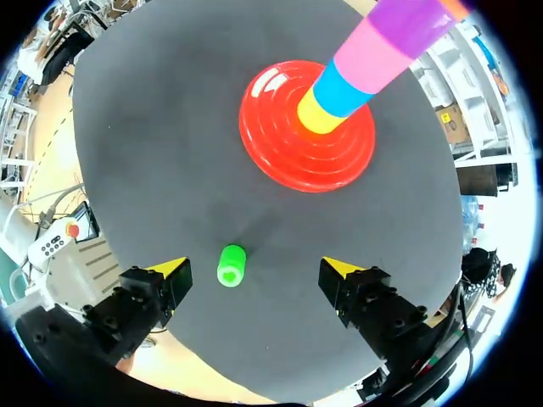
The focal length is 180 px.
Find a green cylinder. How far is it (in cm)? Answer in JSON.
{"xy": [231, 270], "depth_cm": 14.2}
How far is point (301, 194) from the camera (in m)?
0.199
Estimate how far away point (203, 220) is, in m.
0.194
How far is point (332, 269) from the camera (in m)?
0.088
